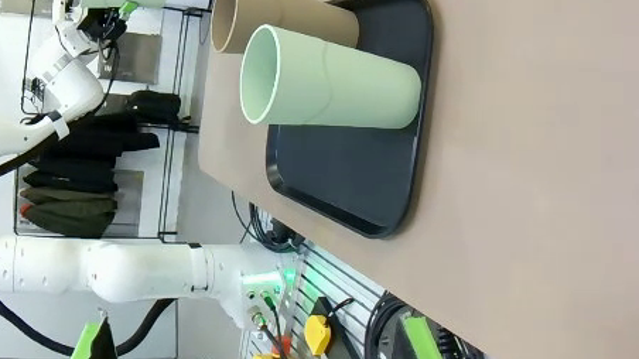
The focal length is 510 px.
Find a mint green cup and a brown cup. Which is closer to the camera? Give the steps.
Mint green cup: at (300, 79), depth ≈ 41.0 cm
Brown cup: at (246, 3), depth ≈ 50.7 cm
Comparison: 41.0 < 50.7
Answer: mint green cup
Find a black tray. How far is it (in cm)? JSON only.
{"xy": [347, 173], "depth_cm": 59.4}
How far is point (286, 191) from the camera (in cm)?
71.4
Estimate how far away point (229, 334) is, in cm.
322.4
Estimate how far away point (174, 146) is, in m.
4.325
